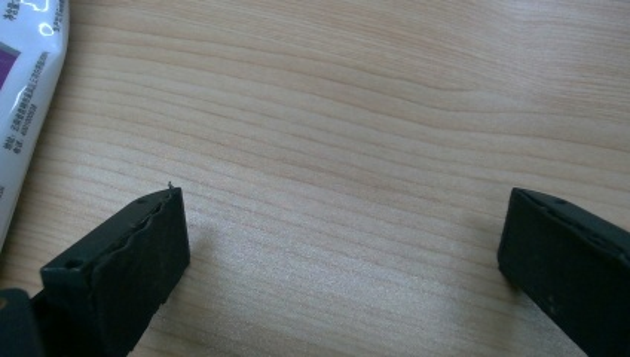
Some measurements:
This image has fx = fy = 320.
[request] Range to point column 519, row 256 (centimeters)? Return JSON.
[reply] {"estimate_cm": 7.9}
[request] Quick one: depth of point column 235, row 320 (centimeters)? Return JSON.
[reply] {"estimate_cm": 9.3}
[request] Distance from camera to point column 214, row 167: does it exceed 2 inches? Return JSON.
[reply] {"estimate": true}
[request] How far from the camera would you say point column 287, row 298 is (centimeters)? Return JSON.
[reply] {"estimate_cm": 9.6}
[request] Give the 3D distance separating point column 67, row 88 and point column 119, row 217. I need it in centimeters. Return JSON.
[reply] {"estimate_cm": 9.3}
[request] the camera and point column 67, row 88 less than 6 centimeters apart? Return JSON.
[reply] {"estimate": false}
